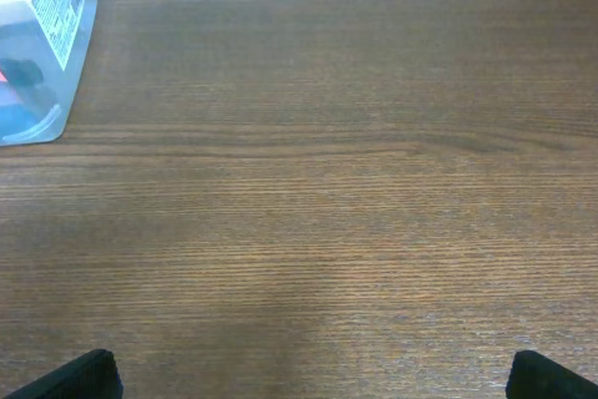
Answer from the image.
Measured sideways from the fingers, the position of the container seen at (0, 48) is 17 cm left.
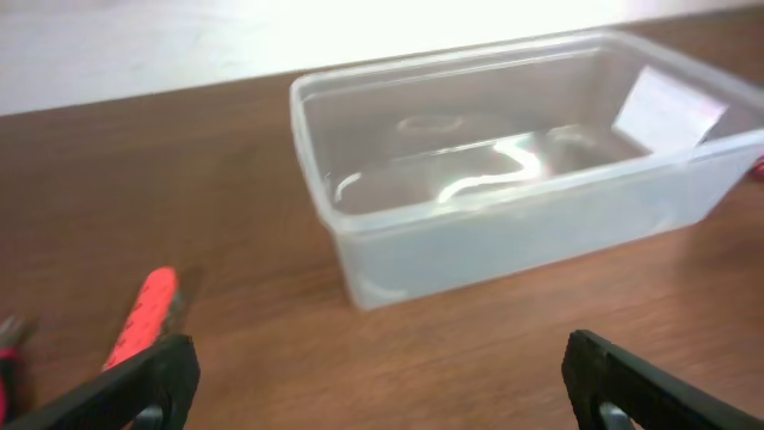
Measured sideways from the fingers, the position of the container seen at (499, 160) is 12 cm right.
